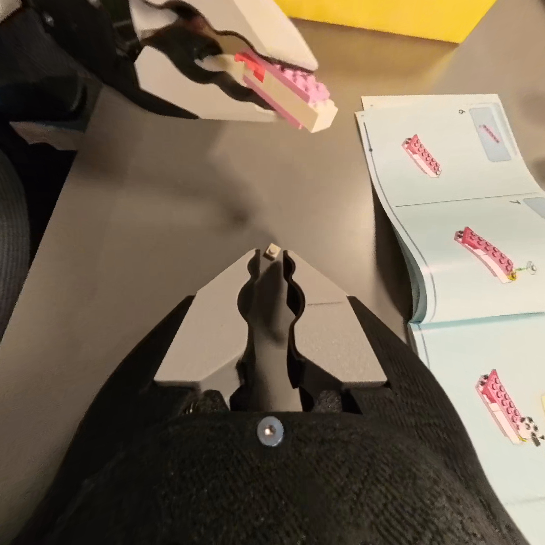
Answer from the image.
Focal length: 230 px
distance from camera to the yellow box at pixel (383, 14)? I need it in millimeters.
Answer: From the viewpoint of this photo, the yellow box at pixel (383, 14) is 202 mm away.
Give me the depth of the grey table at pixel (165, 182). I need it in millimeters.
Answer: The picture puts the grey table at pixel (165, 182) at a depth of 171 mm.
What depth does the camera see the small cream one-stud plate at pixel (272, 253) at? I need it in millimeters.
Answer: From the lens, the small cream one-stud plate at pixel (272, 253) is about 157 mm away.
Measure how far the grey table at pixel (165, 182) and the yellow box at pixel (383, 14) are from each other. I need it in millimeters.
Answer: The grey table at pixel (165, 182) and the yellow box at pixel (383, 14) are 242 mm apart.
From where this photo was taken, how far away is the open instruction booklet at pixel (460, 236)? I need it in millimeters.
Answer: Along the camera's viewing axis, the open instruction booklet at pixel (460, 236) is 149 mm out.
What's the distance between the open instruction booklet at pixel (460, 236) and the small cream one-stud plate at pixel (272, 253)? I need it in millimeters.
Answer: The distance from the open instruction booklet at pixel (460, 236) to the small cream one-stud plate at pixel (272, 253) is 123 mm.
what is distance of the spot at (141, 76) to the camera
I need it in millimeters.
Answer: Along the camera's viewing axis, the spot at (141, 76) is 139 mm out.
